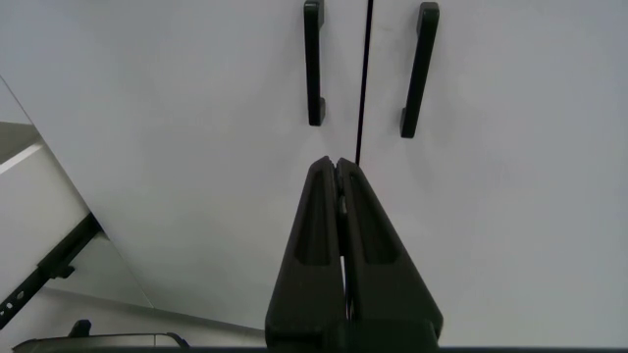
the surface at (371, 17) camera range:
21 cm
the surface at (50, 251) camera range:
44 cm
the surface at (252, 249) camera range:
43 cm
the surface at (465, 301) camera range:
40 cm
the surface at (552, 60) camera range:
21 cm
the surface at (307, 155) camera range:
30 cm
